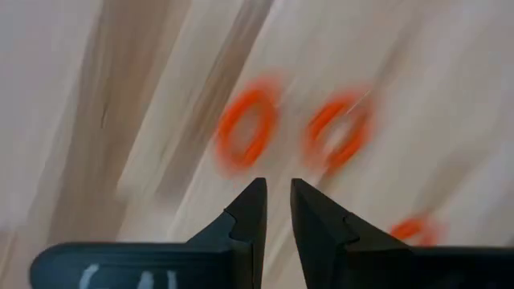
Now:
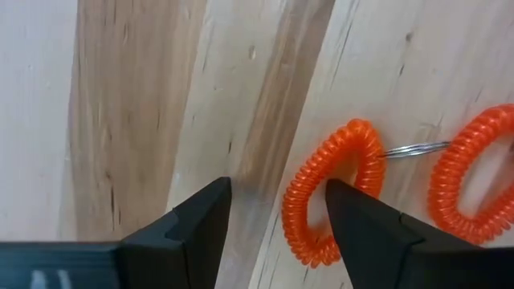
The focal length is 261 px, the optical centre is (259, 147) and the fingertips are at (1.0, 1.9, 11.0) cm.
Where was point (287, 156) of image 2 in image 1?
[224, 106]
